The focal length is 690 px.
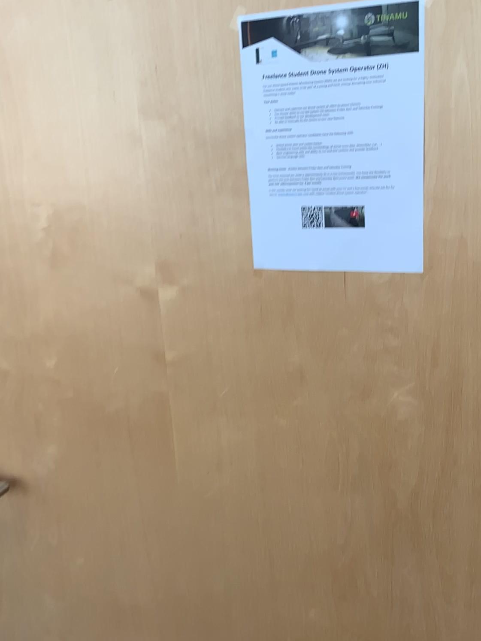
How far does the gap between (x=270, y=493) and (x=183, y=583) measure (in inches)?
9.0

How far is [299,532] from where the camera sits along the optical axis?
0.96 meters

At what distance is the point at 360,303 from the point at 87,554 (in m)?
0.64

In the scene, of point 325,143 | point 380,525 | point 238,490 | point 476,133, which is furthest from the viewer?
point 238,490

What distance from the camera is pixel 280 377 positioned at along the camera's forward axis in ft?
2.95

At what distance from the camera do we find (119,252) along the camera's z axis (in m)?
0.93

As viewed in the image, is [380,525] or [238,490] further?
[238,490]

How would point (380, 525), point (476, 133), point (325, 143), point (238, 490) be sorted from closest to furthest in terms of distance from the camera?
point (476, 133) → point (325, 143) → point (380, 525) → point (238, 490)

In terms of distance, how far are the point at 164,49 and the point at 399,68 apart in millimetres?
289

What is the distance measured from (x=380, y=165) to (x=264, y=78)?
17 cm

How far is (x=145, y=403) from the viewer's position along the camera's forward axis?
0.99 m

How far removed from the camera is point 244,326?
89 centimetres

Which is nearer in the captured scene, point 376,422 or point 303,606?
point 376,422

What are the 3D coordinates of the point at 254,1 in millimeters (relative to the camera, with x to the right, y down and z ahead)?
(16, -363, 764)

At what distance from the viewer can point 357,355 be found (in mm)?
845

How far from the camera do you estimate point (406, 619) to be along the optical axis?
0.93 metres

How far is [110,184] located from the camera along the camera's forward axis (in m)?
0.91

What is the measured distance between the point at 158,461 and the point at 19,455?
10.0 inches

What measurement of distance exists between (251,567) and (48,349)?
43cm

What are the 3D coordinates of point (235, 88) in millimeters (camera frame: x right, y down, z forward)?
(-6, -276, 805)

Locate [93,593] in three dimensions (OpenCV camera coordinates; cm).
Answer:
(-24, 45, 117)

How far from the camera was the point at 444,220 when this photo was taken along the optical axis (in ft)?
2.49
